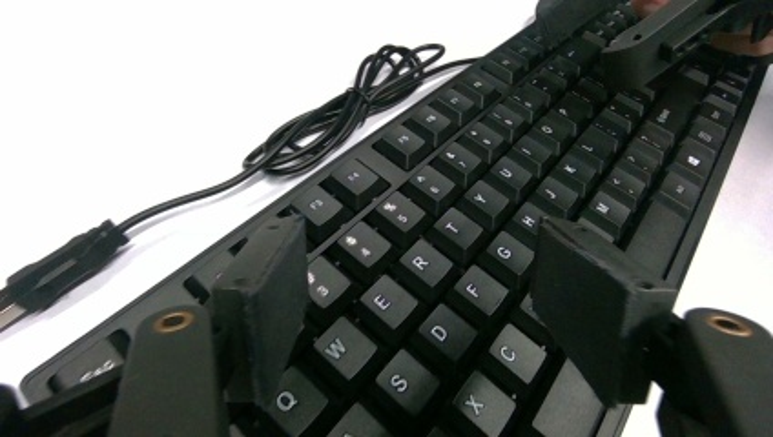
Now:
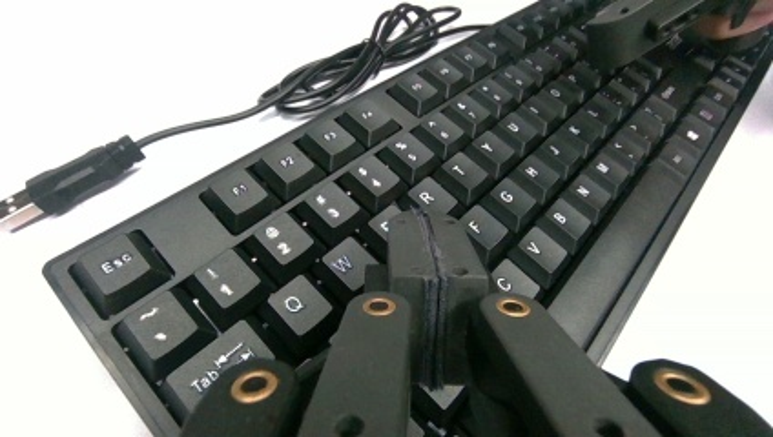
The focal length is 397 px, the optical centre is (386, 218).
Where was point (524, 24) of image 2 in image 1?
[509, 58]
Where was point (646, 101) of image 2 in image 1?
[641, 127]
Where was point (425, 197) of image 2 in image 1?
[419, 262]
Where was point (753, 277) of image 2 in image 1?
out of view
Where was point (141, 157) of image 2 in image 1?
[125, 241]
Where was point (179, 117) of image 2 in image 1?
[164, 190]
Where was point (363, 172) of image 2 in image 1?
[352, 241]
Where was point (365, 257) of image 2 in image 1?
[359, 338]
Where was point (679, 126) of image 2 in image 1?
[678, 152]
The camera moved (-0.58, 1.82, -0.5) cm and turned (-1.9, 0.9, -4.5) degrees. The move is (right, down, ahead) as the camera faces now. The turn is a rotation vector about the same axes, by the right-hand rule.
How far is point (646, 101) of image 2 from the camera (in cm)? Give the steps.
Same point in image 1: (641, 127)
Lens distortion: small
Corrected for the turn = (641, 127) rotated by (1.9, -0.9, 4.5) degrees = (641, 134)
Parallax in y = 134 - 101 = 33 px
Pixels from centre = 134 - 218 = -84 px
Depth = (focal length · move down - pixels from centre · move ahead) / parallax = (397 · 1.82 - (-84) · (-0.5)) / 33 = (722.54 - 42) / 33 = 680.54 / 33 = 20.6 cm
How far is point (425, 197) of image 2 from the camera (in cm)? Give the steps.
Same point in image 1: (419, 262)
Lens distortion: small
Corrected for the turn = (419, 262) rotated by (1.9, -0.9, 4.5) degrees = (410, 251)
Parallax in y = 251 - 197 = 54 px
Pixels from centre = 251 - 218 = 33 px
Depth = (focal length · move down - pixels from centre · move ahead) / parallax = (397 · 1.82 - 33 · (-0.5)) / 54 = (722.54 - (-16.5)) / 54 = 739.04 / 54 = 13.7 cm
